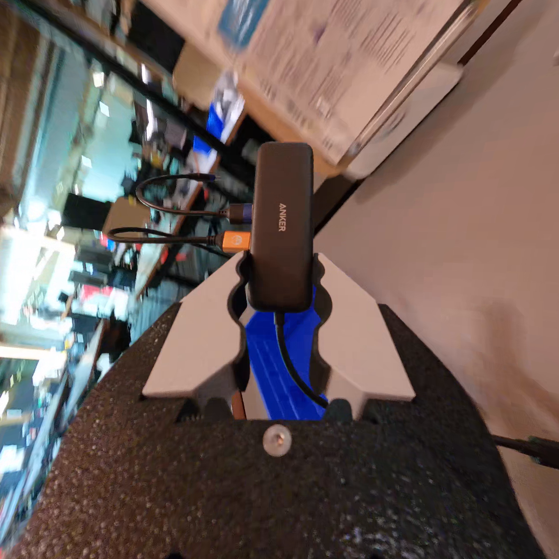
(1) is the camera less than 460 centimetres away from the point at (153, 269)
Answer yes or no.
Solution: Yes
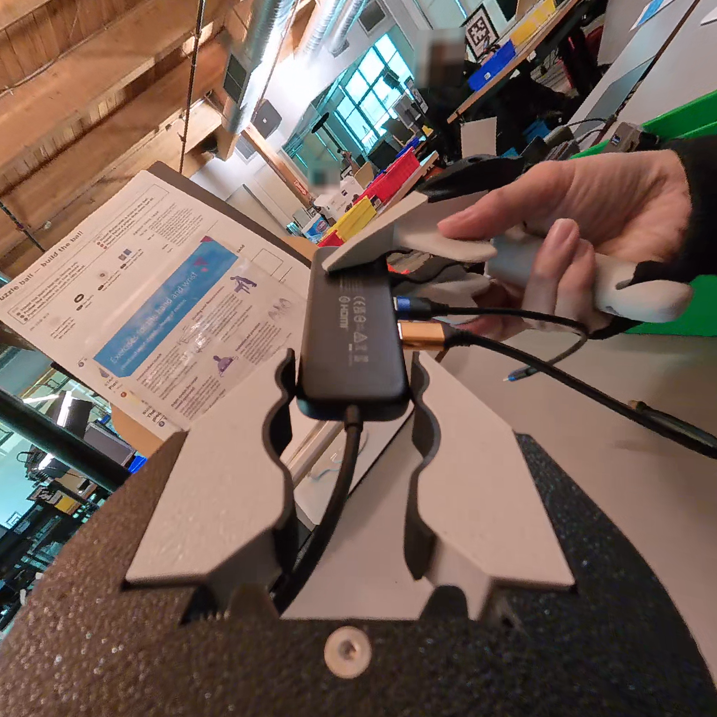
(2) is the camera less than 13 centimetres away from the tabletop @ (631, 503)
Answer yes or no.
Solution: No
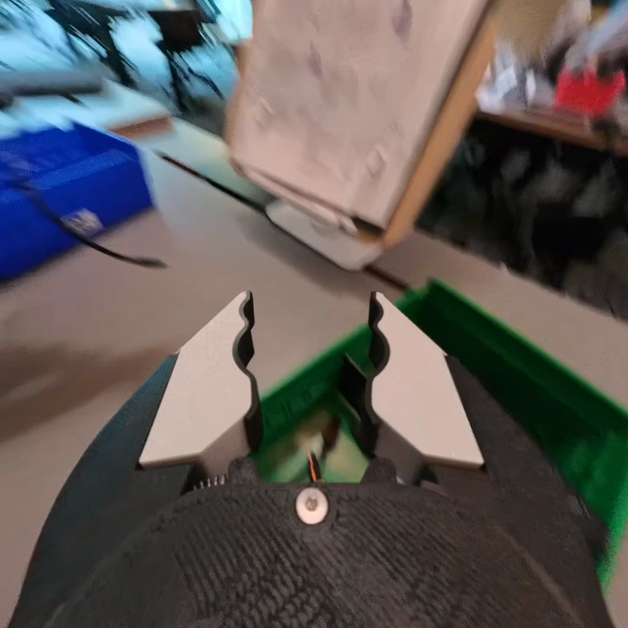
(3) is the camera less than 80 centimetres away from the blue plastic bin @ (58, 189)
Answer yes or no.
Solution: Yes
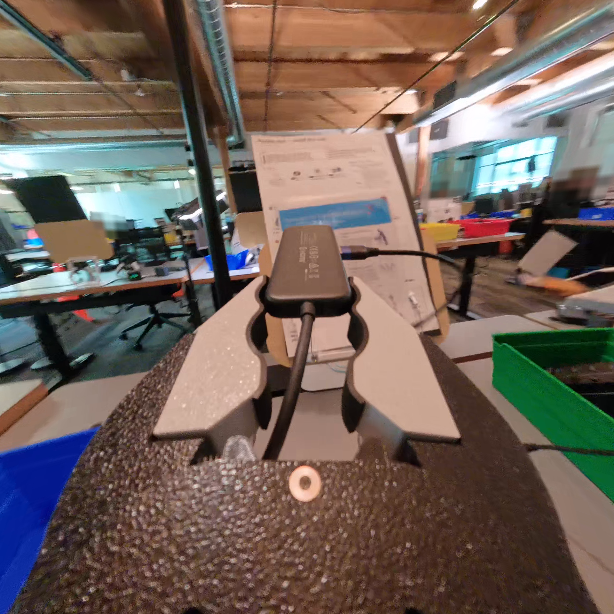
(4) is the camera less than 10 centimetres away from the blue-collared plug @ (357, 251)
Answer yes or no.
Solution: No
